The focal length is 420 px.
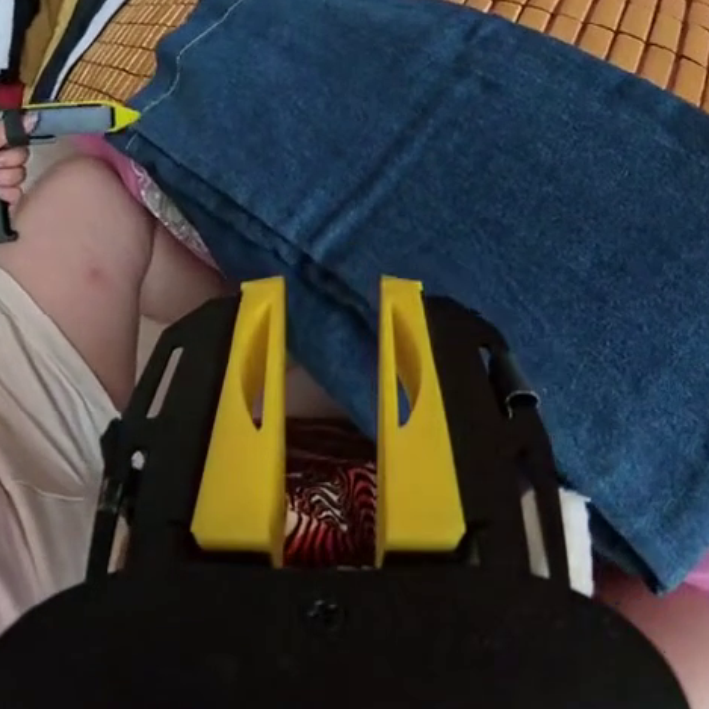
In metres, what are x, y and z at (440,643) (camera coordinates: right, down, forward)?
(0.011, 0.037, 0.047)

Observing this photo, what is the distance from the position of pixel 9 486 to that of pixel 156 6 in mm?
606

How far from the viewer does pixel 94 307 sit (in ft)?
1.10

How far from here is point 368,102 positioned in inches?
9.43

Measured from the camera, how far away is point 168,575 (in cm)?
5.2

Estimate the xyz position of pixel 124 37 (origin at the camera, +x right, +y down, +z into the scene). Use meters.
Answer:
(-0.327, -0.437, 0.432)

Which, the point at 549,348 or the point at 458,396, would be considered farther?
the point at 549,348

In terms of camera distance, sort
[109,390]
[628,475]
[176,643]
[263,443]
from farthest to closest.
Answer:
[109,390]
[628,475]
[263,443]
[176,643]

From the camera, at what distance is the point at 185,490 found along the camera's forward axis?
0.220 feet

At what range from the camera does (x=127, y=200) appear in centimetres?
39.9

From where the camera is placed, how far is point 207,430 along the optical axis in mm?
77

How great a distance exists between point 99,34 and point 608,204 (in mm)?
733

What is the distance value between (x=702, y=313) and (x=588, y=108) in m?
0.13

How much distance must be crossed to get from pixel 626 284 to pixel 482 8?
0.23 meters

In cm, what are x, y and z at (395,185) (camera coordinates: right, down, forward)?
(2.4, -9.6, 22.9)

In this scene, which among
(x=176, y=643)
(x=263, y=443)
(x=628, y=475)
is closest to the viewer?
(x=176, y=643)

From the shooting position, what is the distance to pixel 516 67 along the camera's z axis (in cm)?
20.7

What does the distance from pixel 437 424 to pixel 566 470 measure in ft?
0.48

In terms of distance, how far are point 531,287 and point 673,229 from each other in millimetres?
84

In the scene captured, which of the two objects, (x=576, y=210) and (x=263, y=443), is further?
(x=576, y=210)

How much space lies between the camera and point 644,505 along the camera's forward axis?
0.17m

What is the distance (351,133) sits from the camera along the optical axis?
0.793ft

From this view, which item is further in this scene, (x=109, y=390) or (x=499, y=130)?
(x=109, y=390)
